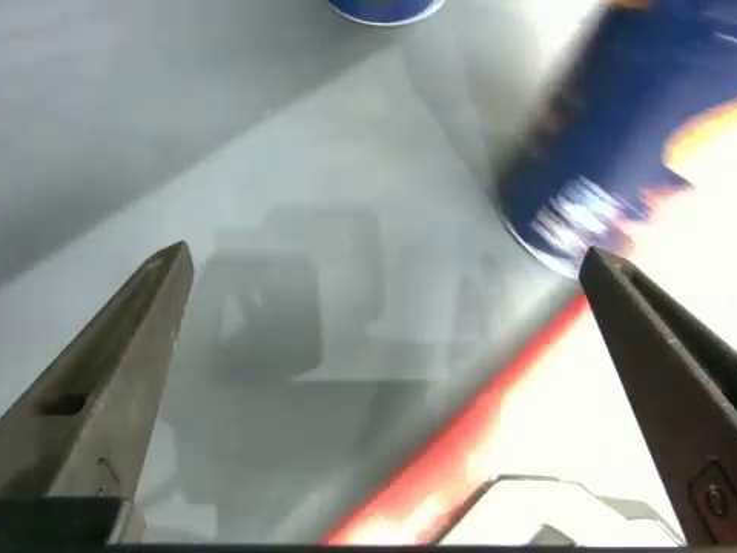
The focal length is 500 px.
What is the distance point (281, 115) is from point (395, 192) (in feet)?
0.218

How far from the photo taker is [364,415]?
0.180m

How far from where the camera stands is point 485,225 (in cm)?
21.5

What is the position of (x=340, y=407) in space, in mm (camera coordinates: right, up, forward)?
(-10, -47, 181)

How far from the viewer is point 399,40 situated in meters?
0.250

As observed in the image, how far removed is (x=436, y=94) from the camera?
240 millimetres

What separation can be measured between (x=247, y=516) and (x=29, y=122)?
0.201 m

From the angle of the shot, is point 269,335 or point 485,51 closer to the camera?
point 269,335

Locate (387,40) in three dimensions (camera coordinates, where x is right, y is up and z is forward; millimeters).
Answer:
(9, 117, 250)

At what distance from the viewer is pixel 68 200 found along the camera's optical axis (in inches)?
8.28

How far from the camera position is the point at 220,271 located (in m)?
0.201

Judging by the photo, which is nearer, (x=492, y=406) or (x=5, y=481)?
(x=5, y=481)

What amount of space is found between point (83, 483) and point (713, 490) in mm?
98

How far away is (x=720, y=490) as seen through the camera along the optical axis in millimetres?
78

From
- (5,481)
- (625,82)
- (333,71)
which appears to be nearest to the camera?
(5,481)

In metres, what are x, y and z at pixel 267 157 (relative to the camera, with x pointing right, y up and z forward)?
(-0.045, 0.053, 0.225)

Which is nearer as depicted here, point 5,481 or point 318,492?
point 5,481

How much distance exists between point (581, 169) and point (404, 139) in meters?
0.087

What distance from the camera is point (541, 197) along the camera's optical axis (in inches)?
7.45

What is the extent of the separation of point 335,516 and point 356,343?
0.061 metres

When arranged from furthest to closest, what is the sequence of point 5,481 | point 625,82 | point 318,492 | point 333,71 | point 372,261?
point 333,71 → point 372,261 → point 318,492 → point 625,82 → point 5,481

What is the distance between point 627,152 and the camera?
152 mm

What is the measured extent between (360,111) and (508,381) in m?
0.138
